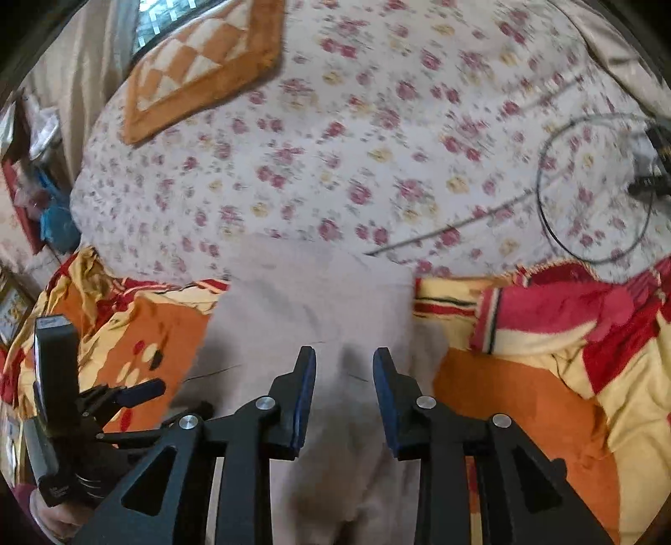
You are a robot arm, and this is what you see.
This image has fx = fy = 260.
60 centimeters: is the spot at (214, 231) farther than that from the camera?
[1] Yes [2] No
[2] No

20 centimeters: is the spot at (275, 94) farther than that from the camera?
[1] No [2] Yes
[2] Yes

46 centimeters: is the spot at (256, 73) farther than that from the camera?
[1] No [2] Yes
[1] No

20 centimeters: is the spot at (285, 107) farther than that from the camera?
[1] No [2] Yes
[2] Yes

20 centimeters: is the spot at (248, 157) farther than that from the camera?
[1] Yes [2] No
[1] Yes

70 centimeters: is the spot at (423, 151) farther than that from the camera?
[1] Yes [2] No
[2] No

